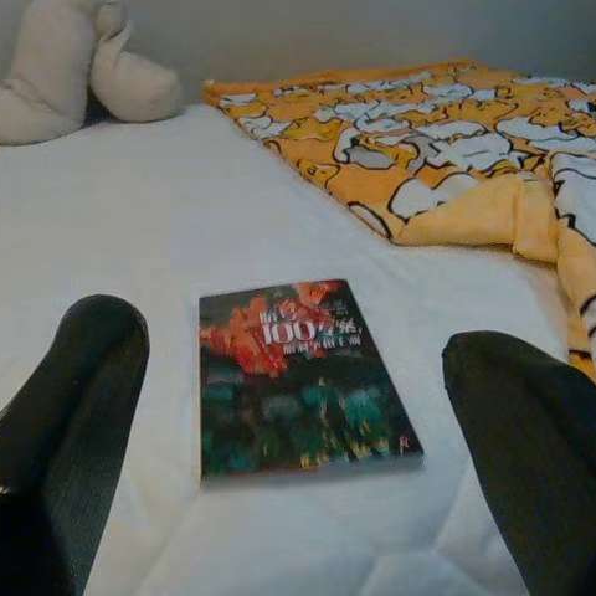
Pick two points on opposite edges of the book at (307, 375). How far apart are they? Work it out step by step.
True size ≈ 13.8 cm
Opposite edges: (200, 390), (383, 365)
Size in pixels = √((383 - 200)² + (390 - 365)²) = 185 px
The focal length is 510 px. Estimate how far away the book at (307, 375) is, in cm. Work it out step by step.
Distance from the camera = focal length × true size / size in pixels = 510 × 13.8 / 185 = 38.0 cm
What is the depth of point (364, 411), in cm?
34.4
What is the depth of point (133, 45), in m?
1.147
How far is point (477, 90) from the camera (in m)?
1.078
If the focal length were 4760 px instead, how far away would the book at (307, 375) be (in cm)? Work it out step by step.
Distance from the camera = focal length × true size / size in pixels = 4760 × 13.8 / 185 = 355.1 cm
